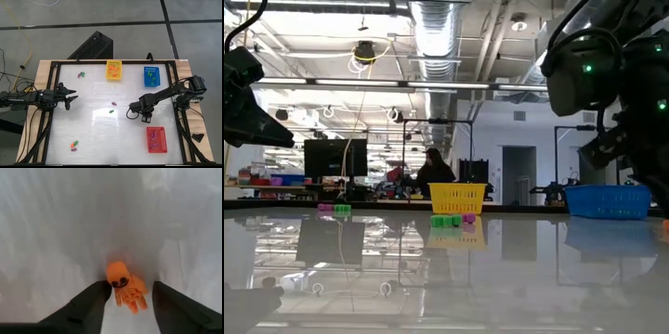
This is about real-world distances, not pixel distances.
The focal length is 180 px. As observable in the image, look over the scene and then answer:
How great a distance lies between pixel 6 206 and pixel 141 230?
6.6 cm

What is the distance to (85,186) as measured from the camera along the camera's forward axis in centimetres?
7.9

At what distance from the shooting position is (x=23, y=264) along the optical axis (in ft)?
0.33

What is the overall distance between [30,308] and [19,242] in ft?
0.16

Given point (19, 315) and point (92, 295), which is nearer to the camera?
point (92, 295)

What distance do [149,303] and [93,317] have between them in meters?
0.06

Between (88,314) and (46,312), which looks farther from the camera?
(46,312)

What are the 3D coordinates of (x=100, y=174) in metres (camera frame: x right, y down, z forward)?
(-0.004, -0.033, 0.077)

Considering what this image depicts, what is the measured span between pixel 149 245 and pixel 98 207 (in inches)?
1.32

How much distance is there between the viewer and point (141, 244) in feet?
0.31

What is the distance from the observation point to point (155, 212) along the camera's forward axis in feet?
0.28

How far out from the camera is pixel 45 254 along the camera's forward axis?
9.8 centimetres

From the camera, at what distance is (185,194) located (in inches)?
3.25

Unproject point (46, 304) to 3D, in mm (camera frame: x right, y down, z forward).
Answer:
(-43, 35, 116)

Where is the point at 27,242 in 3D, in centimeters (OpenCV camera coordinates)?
(-4.4, -0.4, 9.4)

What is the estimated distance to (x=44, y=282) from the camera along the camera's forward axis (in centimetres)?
10.8

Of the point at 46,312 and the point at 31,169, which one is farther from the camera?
the point at 46,312

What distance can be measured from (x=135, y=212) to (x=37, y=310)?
91mm

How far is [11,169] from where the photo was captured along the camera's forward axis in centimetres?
7.4

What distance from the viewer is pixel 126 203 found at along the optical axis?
0.08 metres
